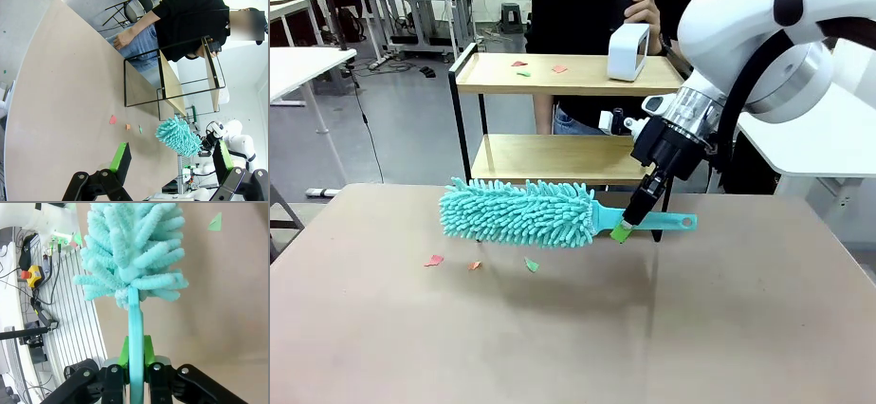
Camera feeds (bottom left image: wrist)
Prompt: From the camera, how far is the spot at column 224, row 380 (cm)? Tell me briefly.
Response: The depth is 27.2 centimetres.

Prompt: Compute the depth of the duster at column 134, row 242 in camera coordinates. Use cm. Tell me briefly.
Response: The depth is 11.9 centimetres.

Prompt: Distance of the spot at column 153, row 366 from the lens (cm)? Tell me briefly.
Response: It's about 10.7 centimetres away.

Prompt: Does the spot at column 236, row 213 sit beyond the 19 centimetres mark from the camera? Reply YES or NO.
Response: YES

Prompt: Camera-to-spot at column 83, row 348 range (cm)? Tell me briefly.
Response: Roughly 62.9 centimetres.

